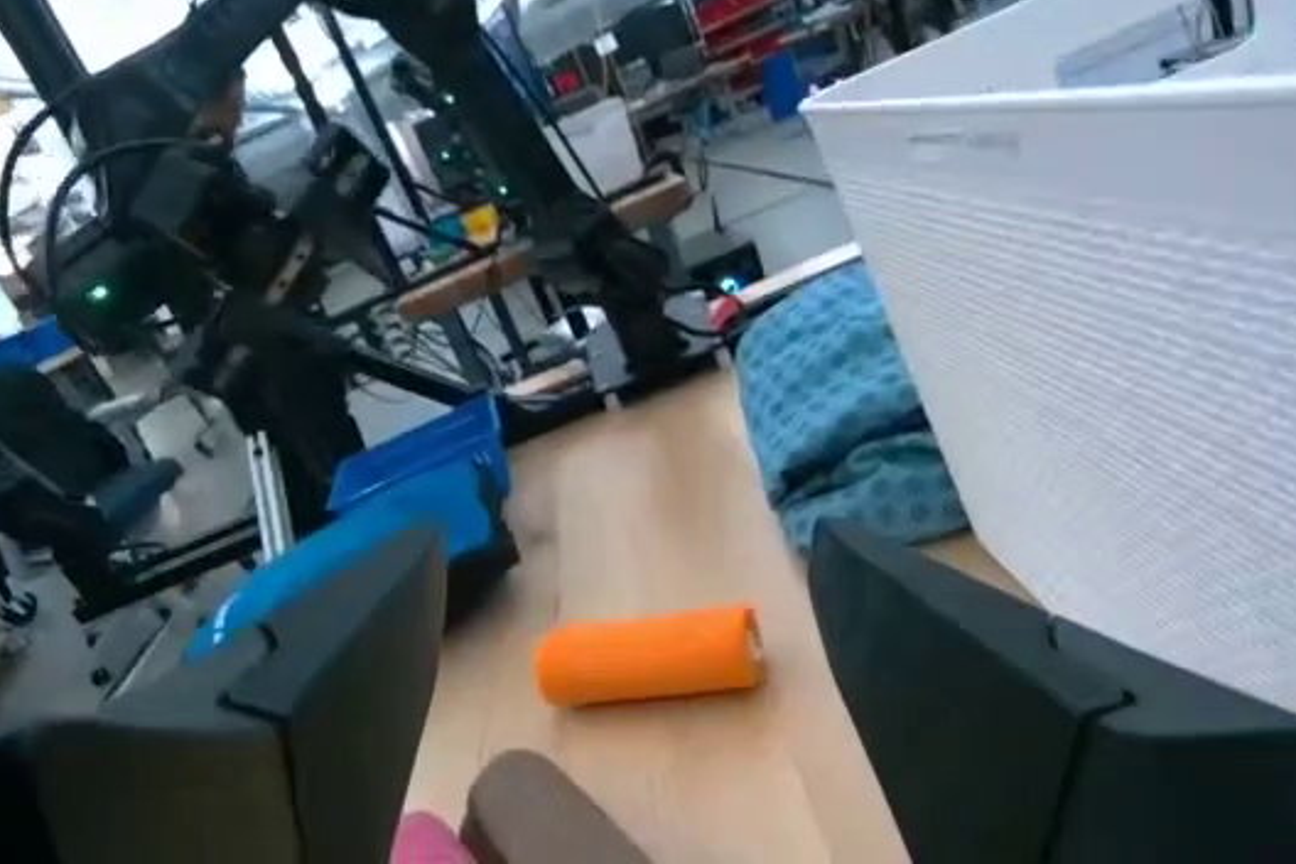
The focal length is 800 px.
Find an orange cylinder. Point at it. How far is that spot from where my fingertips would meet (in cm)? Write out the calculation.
Where the fingertips would meet: at (641, 553), depth ≈ 10.9 cm
Orange cylinder: at (683, 654), depth ≈ 35.4 cm
Ahead = object depth - fingertip depth = 35.4 - 10.9 = 24.5 cm
Right of the fingertips ≈ 4.2 cm
Down from the fingertips ≈ 8.7 cm
Distance = sqrt(ahead^2 + right^2 + down^2) = sqrt(24.5^2 + 4.2^2 + 8.7^2) = 26.3 cm
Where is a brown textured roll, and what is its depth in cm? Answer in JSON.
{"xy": [536, 823], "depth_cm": 28.9}
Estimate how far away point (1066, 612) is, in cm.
30.2
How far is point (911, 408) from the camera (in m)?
0.40
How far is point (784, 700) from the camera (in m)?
0.34
